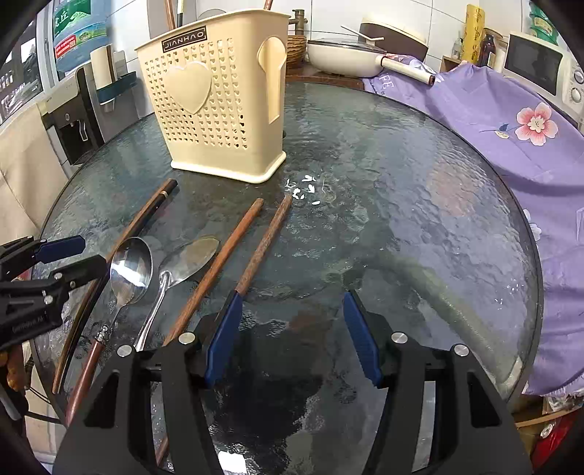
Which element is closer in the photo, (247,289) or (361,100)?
(247,289)

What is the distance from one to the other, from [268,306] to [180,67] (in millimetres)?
202

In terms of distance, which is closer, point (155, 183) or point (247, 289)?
point (247, 289)

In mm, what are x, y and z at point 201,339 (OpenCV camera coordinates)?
(-35, 40, 75)

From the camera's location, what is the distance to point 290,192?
0.205 m

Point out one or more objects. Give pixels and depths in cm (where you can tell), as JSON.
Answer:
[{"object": "white pan", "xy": [347, 55], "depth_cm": 51.8}, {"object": "purple flowered cloth", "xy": [511, 124]}]

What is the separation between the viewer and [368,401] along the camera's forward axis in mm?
96

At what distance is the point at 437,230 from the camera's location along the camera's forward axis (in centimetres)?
17.5

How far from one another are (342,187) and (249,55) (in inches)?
5.70

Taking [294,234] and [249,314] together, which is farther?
[294,234]

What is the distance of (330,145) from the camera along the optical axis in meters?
0.266

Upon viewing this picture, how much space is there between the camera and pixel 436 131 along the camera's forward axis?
1.109 feet

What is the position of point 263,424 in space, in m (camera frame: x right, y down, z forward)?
(-0.015, 0.101, 0.089)

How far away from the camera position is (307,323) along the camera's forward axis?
5.05 inches

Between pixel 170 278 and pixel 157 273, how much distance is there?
3.2 cm

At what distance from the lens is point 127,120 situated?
0.699 meters

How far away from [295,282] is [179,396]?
10.8 centimetres

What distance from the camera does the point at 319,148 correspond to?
10.19 inches
